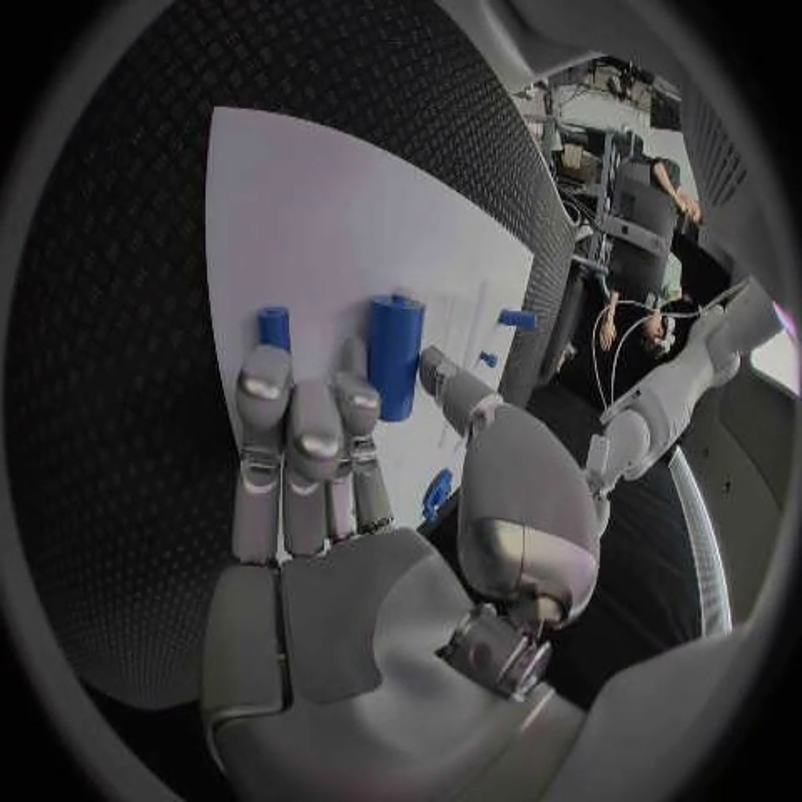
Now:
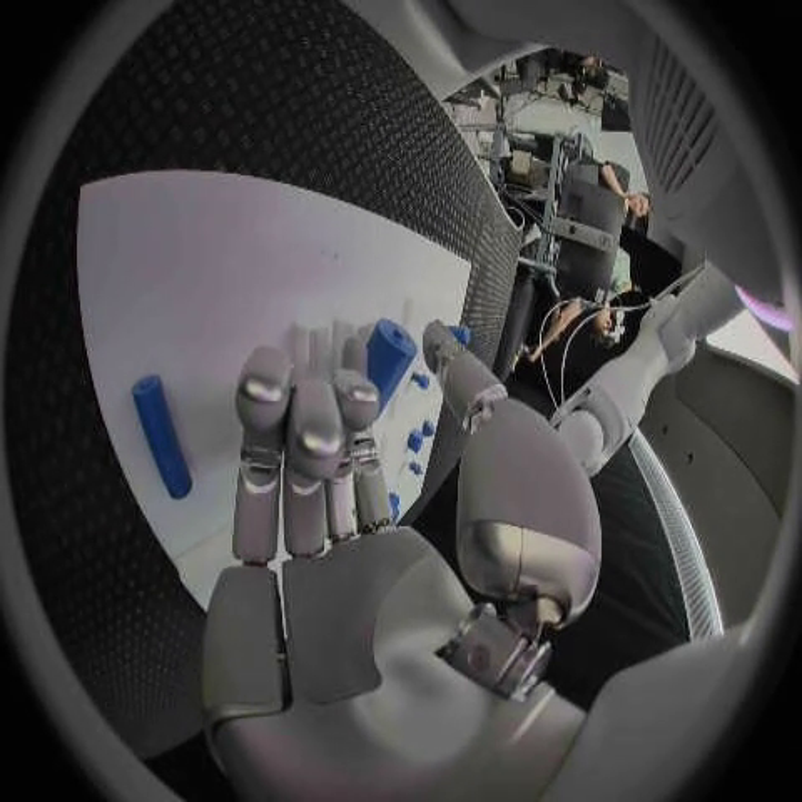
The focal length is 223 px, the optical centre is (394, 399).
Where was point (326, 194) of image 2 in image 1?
[422, 169]
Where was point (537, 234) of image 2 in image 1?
[588, 231]
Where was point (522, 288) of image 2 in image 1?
[572, 286]
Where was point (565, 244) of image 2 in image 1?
[617, 244]
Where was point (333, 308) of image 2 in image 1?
[423, 275]
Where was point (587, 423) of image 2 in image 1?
[635, 423]
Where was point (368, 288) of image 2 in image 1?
[452, 262]
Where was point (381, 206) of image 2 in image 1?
[465, 187]
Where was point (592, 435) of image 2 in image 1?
[639, 435]
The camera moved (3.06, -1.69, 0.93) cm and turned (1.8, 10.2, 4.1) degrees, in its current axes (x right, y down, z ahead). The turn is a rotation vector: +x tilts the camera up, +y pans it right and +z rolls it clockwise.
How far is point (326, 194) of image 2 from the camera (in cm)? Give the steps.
In image 1: (422, 169)
Lens distortion: too large to triangulate
Estimated depth ≈ 11.3 cm
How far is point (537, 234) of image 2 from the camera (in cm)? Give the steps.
In image 1: (588, 231)
Lens distortion: too large to triangulate
Estimated depth ≈ 132.5 cm
